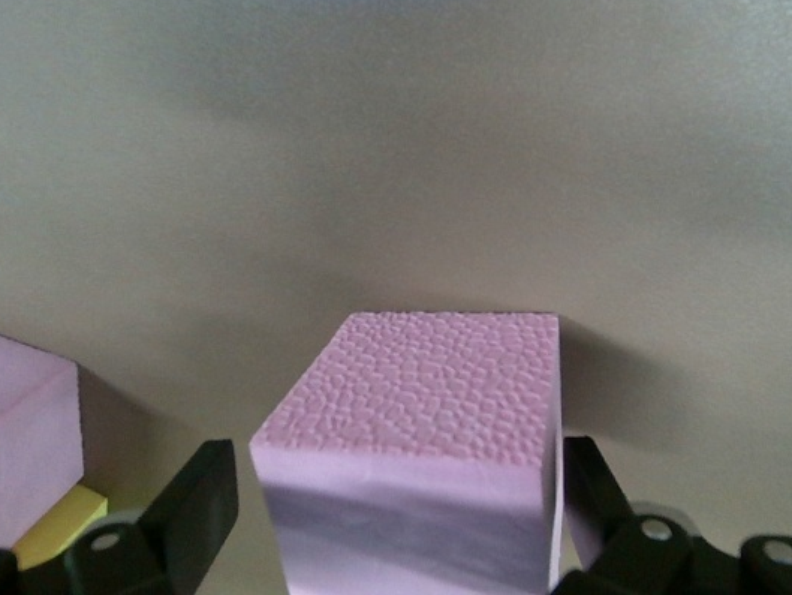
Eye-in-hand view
Input: Moving straight at a fixed speed, which of the pink block seen at column 407, row 460 or the yellow block seen at column 81, row 505 would take the camera fewer seconds to touch?
Output: The pink block
Input: At a constant speed, which of the yellow block seen at column 81, row 505 or the pink block seen at column 407, row 460 would the camera reach sooner if heading straight for it?
Output: The pink block
Input: Which is horizontally closer to the image's left edge, the yellow block seen at column 81, row 505 or the pink block seen at column 407, row 460?
Output: The yellow block
Input: Would sliding the yellow block seen at column 81, row 505 a little rightward in the image bring it nearer to the pink block seen at column 407, row 460?
Output: Yes
